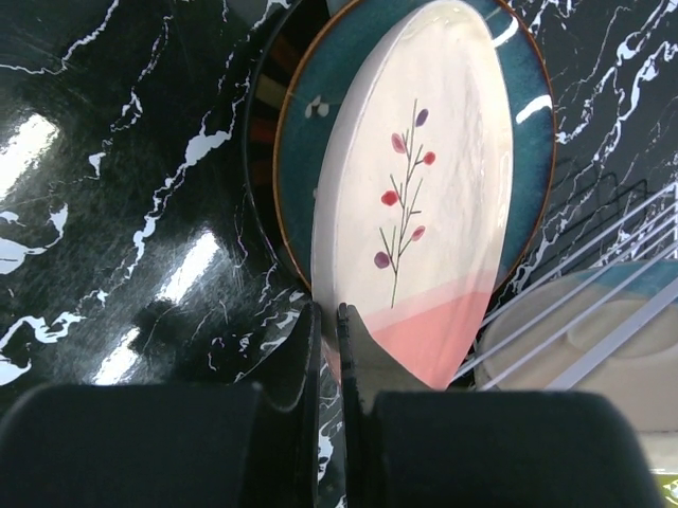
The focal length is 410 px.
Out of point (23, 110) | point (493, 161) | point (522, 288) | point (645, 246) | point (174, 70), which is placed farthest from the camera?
point (645, 246)

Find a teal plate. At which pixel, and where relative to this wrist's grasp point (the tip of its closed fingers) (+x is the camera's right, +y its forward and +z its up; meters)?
[535, 138], offset (0.140, 0.142, 0.104)

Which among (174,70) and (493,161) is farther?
(493,161)

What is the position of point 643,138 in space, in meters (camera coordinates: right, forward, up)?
(0.304, 0.410, 0.120)

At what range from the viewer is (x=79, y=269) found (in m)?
0.214

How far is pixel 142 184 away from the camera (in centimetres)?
21.7

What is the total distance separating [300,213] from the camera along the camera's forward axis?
0.228 meters

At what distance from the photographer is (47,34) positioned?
0.183 metres

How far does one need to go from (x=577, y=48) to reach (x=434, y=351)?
0.286 m

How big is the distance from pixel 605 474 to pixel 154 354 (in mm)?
253

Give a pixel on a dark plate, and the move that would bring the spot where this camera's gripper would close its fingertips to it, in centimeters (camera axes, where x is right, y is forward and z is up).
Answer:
[265, 127], offset (-3.7, 6.2, 8.6)

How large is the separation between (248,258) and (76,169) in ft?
0.330

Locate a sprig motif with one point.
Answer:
(390,198)

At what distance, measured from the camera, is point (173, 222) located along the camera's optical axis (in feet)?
0.751

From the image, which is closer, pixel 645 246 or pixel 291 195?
pixel 291 195

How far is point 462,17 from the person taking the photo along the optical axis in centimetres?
20.3

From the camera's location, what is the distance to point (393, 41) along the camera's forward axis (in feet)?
0.582

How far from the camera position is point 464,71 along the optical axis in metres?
0.213

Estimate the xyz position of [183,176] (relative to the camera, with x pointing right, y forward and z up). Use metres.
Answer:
(-0.086, 0.225, 0.045)

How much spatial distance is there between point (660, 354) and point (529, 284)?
14.7cm
